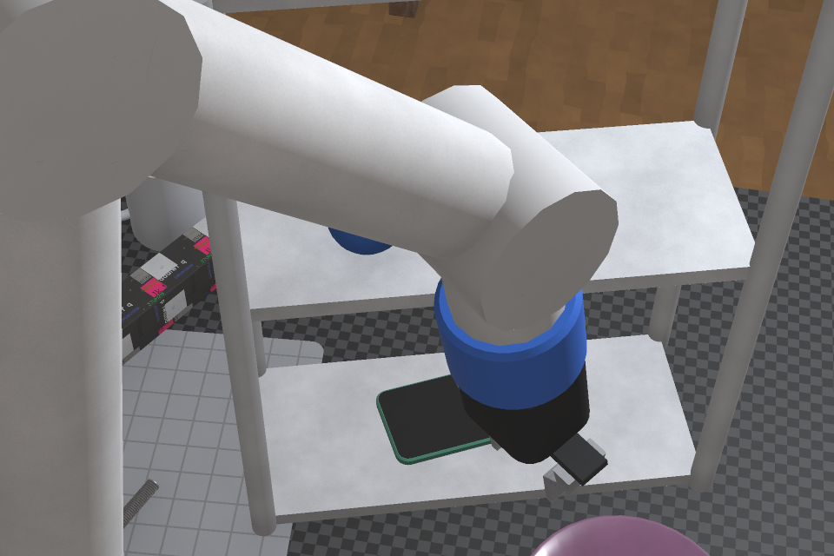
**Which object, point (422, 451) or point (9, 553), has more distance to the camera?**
point (422, 451)

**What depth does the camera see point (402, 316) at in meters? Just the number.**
1.3

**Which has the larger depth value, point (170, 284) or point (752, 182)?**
point (752, 182)

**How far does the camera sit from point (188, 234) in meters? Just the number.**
1.3

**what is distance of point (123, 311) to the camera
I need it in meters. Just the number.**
1.2

